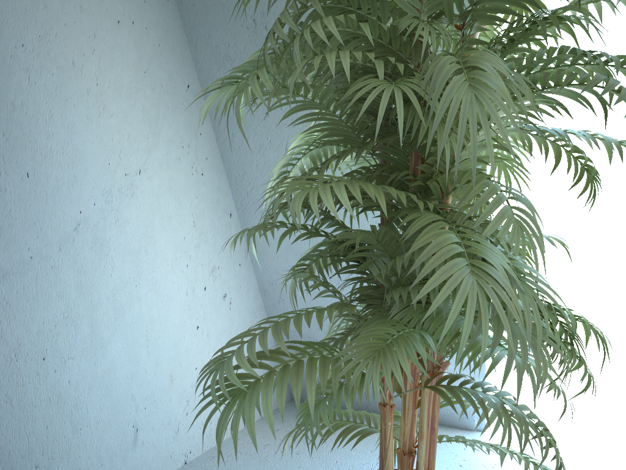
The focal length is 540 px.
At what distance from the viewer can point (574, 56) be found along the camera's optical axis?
997mm

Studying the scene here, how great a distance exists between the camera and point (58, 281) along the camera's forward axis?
158cm

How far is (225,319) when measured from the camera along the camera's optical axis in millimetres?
2489

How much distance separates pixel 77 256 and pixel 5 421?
0.49 meters

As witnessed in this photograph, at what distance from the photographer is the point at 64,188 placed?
5.20 feet

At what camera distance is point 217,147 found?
7.73 feet

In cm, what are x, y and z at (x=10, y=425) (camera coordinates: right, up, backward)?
(-81, -51, -145)

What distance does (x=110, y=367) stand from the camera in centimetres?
180

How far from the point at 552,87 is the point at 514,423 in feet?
2.88

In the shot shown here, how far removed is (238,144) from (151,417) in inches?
44.9

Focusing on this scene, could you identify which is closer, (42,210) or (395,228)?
(395,228)

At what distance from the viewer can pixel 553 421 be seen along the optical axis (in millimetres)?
2964

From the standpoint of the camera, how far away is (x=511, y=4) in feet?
3.43

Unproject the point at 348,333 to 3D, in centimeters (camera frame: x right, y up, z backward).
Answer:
(8, -21, -115)

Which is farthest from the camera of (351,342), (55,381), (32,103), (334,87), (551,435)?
(55,381)

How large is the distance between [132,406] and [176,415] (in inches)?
11.5

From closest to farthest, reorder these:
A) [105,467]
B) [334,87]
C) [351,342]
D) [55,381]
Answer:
[351,342], [334,87], [55,381], [105,467]

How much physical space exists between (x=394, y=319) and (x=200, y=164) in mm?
1501

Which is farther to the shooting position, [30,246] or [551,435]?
[30,246]

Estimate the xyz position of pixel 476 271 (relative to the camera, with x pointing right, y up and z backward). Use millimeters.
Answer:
(218, -49, -723)

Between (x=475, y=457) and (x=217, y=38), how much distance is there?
214 cm

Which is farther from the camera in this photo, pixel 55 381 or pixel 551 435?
pixel 55 381

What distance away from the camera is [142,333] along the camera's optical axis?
1.94m
